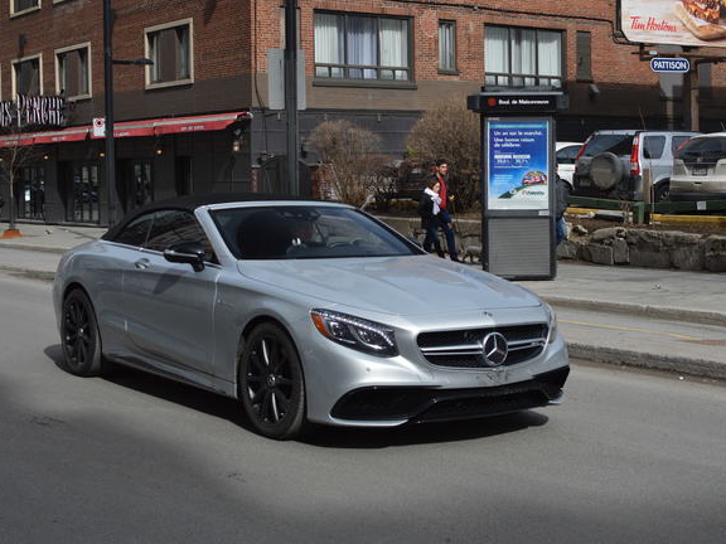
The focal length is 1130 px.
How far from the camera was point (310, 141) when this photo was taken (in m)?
30.4

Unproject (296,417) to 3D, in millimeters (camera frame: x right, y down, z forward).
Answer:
(-395, 869, 6755)

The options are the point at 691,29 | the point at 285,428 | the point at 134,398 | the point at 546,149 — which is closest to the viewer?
the point at 285,428

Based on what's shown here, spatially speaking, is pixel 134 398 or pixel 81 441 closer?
pixel 81 441

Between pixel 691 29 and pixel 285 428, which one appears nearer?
pixel 285 428

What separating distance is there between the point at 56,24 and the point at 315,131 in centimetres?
1492

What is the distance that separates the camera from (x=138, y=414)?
788 centimetres

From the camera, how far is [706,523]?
5411 mm

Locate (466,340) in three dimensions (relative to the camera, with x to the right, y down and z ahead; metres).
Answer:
(0.61, 0.40, 6.63)

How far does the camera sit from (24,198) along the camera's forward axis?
4474 centimetres

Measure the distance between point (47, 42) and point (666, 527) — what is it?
128 ft

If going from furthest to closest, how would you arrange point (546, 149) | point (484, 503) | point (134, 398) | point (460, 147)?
1. point (460, 147)
2. point (546, 149)
3. point (134, 398)
4. point (484, 503)

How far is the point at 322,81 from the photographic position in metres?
31.8

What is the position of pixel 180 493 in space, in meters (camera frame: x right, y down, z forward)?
(-0.96, 1.16, 5.93)

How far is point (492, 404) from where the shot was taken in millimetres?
6760

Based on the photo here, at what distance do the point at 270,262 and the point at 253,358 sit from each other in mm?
780

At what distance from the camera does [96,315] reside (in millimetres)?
8984

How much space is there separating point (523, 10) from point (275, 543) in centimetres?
3236

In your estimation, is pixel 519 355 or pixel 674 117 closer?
pixel 519 355

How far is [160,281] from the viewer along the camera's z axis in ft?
26.6

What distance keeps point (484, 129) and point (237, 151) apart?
15360mm

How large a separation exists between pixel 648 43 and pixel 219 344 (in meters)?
27.0

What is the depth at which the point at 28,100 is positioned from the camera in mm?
40751
